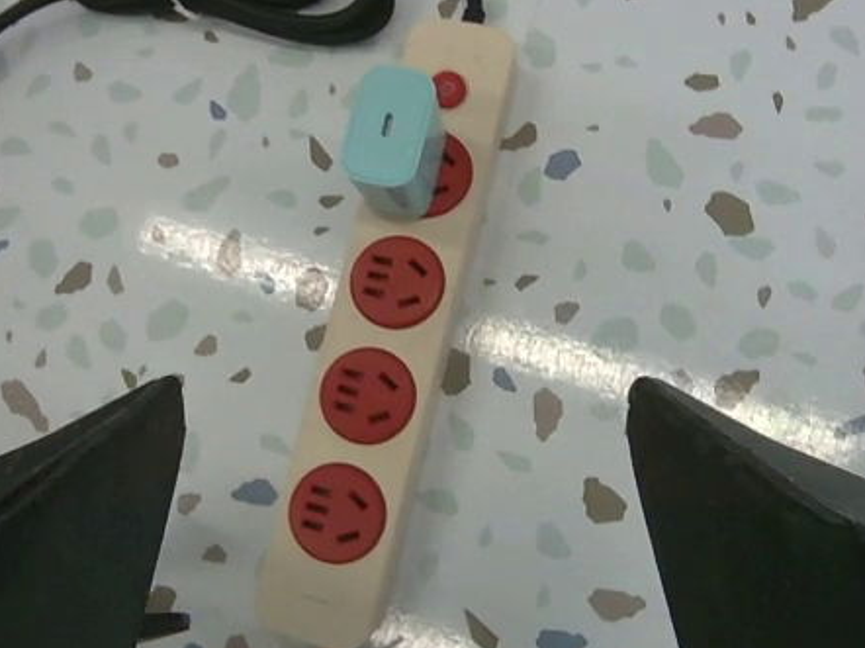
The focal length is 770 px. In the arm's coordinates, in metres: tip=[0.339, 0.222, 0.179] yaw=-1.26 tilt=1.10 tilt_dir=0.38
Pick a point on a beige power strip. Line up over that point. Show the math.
Beige power strip: at (349, 504)
Where the gripper would land: (467, 439)
Error right in the picture ≈ -0.041 m
Error up in the picture ≈ -0.024 m
Picture right, in the arm's axes = (cos(yaw), sin(yaw)) = (cos(-1.26), sin(-1.26)) = (0.306, -0.952)
Picture up, in the arm's axes = (-sin(yaw), cos(yaw)) = (0.952, 0.306)
Move = error right × picture right + error up × picture up = -0.041 × (0.306, -0.952) + (-0.024) × (0.952, 0.306) = (-0.035, 0.032) m
New position = tip + move = (0.339, 0.222) + (-0.035, 0.032) = (0.304, 0.254) m
Length of the move = √((-0.035)² + 0.032²) = 0.047 m
Lined up to begin with (within 0.02 m)? 0.047 ≥ 0.02, so no
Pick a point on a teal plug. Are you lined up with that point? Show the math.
Teal plug: at (392, 141)
Where the gripper would land: (467, 439)
Error right in the picture ≈ -0.017 m
Error up in the picture ≈ 0.096 m
Picture right, in the arm's axes = (cos(yaw), sin(yaw)) = (cos(-1.26), sin(-1.26)) = (0.306, -0.952)
Picture up, in the arm's axes = (-sin(yaw), cos(yaw)) = (0.952, 0.306)
Move = error right × picture right + error up × picture up = -0.017 × (0.306, -0.952) + 0.096 × (0.952, 0.306) = (0.086, 0.046) m
New position = tip + move = (0.339, 0.222) + (0.086, 0.046) = (0.425, 0.268) m
Length of the move = √(0.086² + 0.046²) = 0.098 m
Lined up (within 0.02 m)? 0.098 ≥ 0.02, so no
